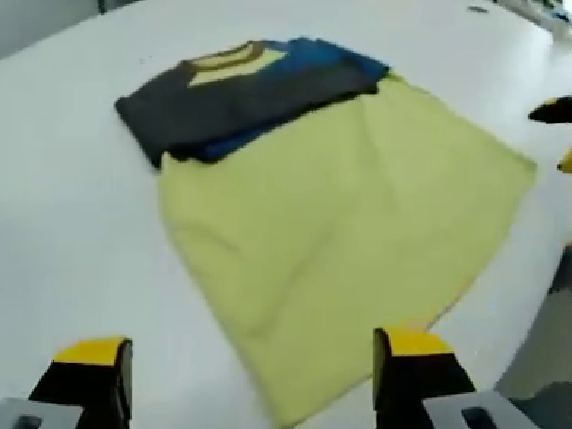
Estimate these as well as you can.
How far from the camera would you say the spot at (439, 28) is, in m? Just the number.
0.591
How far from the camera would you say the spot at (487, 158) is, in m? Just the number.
0.292
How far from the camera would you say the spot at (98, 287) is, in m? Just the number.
0.192
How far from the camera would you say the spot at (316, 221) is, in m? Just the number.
0.235
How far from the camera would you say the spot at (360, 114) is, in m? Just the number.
0.325
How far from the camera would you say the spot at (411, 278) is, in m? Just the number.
0.207
